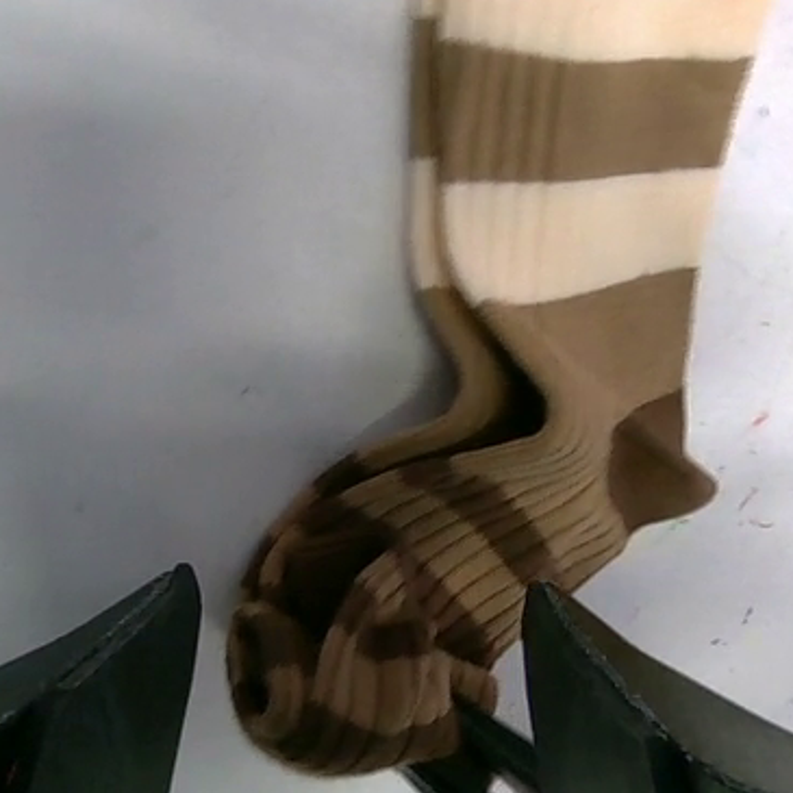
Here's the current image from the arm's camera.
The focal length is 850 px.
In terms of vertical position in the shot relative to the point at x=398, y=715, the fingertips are further up.
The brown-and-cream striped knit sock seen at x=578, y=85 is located 105 millimetres from the end effector's fingertips.
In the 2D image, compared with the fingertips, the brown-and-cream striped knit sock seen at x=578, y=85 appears higher.
